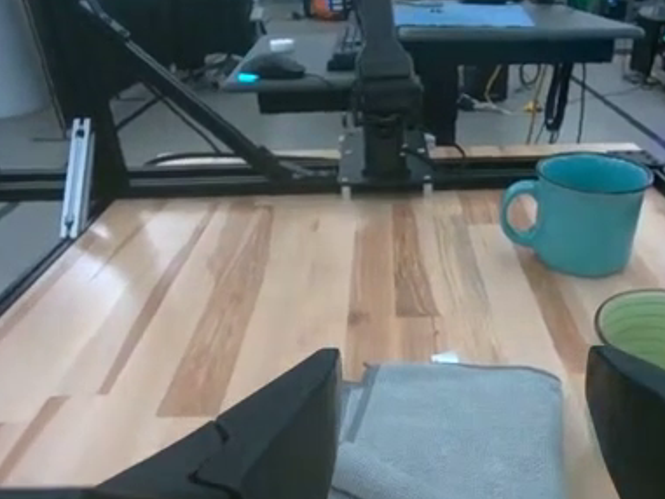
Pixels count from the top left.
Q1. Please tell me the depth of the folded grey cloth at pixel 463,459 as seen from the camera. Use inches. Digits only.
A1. 13.4

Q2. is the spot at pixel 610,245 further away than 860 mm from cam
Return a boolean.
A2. false

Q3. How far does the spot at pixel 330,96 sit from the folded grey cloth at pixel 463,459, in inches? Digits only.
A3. 32.7

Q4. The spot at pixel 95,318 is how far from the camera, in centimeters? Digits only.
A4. 55.0

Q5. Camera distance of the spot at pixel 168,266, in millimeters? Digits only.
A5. 628

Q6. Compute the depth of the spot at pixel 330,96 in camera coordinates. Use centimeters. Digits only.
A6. 105.9

